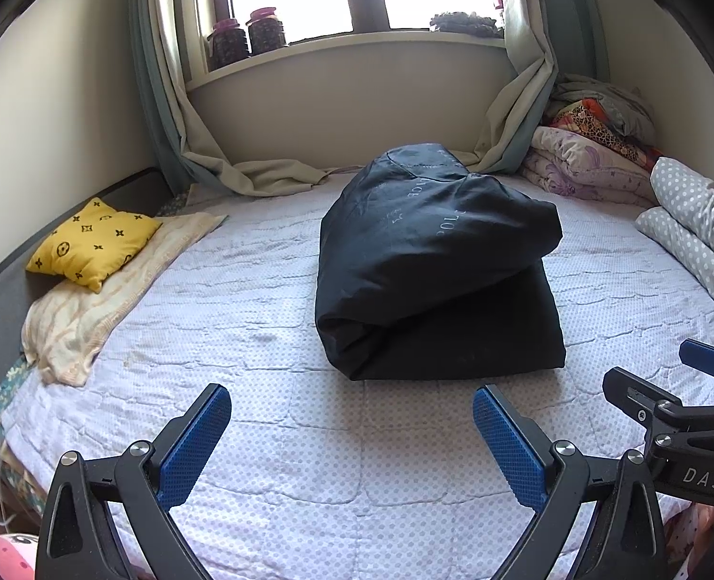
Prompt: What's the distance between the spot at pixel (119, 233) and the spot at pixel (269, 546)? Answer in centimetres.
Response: 79.3

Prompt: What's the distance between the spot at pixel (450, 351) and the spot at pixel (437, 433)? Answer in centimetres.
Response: 7.4

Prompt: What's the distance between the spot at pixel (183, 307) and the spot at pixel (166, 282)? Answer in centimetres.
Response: 15.0

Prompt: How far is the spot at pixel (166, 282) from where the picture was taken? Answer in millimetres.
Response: 538

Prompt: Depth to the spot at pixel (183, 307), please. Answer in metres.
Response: 0.446

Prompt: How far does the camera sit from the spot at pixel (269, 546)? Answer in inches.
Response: 6.0

